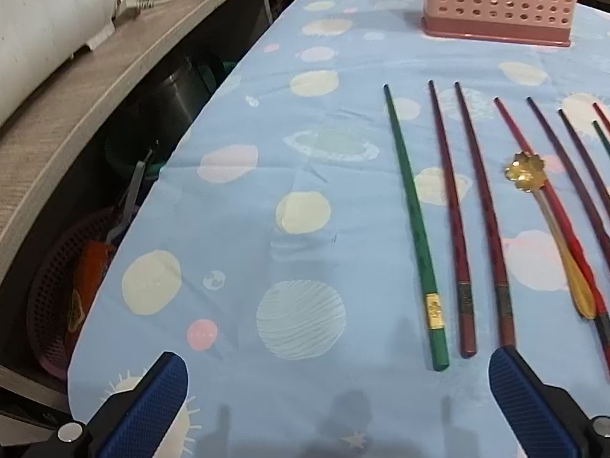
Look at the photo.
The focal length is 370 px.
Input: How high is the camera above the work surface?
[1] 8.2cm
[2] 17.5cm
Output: 2
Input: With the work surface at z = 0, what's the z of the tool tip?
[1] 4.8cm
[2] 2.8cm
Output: 1
